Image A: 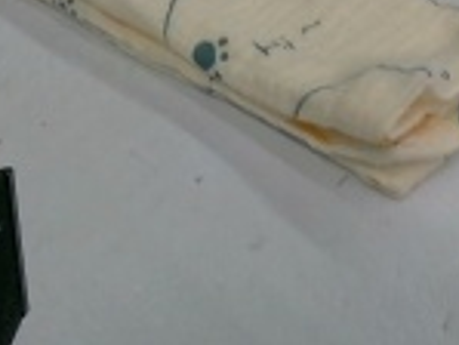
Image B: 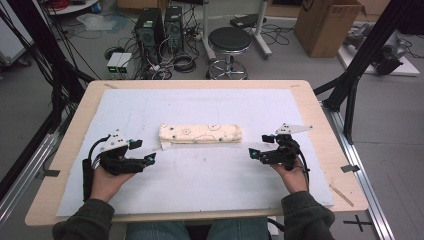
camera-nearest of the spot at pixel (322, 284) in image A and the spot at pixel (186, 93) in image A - the spot at pixel (322, 284) in image A
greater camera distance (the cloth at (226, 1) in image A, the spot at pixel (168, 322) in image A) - the cloth at (226, 1) in image A
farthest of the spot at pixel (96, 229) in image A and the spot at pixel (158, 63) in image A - the spot at pixel (158, 63) in image A
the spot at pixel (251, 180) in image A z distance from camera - 0.20 metres
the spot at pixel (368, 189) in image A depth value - 0.19 metres
